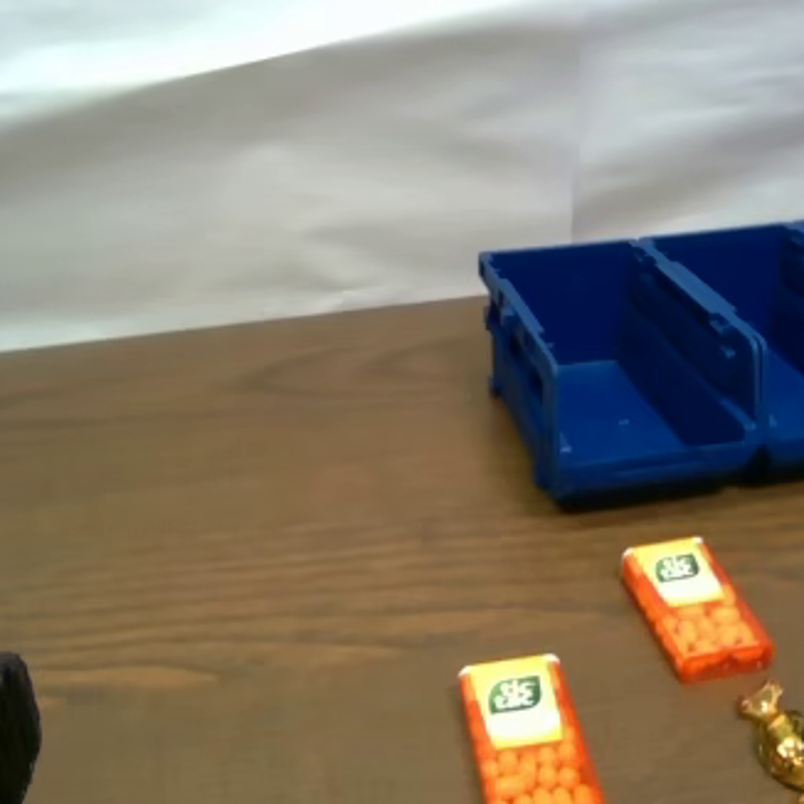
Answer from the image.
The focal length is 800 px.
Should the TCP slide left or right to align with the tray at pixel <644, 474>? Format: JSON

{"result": "right"}

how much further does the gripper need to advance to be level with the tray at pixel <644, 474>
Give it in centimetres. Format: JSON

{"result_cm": 26.2}

